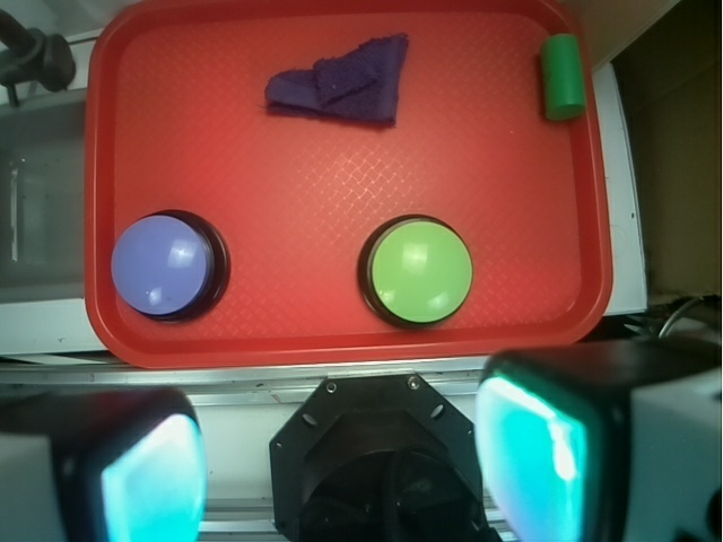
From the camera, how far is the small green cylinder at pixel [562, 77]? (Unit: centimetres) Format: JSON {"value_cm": 28.3}
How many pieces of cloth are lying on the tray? Just one
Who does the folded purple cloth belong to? The photo can't show who owns the cloth.
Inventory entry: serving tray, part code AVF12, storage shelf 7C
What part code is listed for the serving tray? AVF12
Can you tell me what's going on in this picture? A robot's gripper, with glowing blue-green parts at its edges, is looking down at a red tray holding a purple cloth, a green cylinder and two dome-shaped buttons, one blue-purple and one green.
